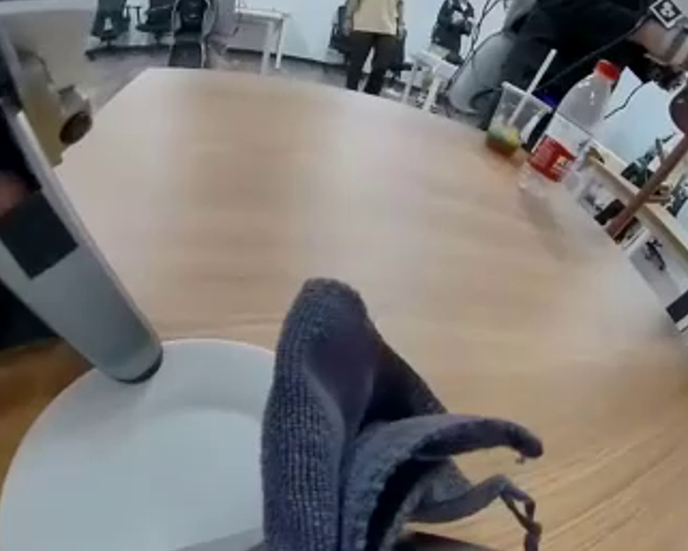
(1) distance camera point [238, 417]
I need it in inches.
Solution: Its depth is about 4.8 in.
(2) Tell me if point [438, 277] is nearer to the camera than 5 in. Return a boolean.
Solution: False
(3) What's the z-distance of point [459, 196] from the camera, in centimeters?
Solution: It's roughly 36.8 cm from the lens.
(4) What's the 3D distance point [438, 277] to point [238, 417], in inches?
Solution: Roughly 6.8 in.
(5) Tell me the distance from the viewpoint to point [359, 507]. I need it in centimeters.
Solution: Close to 6.6 cm.
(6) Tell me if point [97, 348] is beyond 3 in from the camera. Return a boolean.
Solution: True
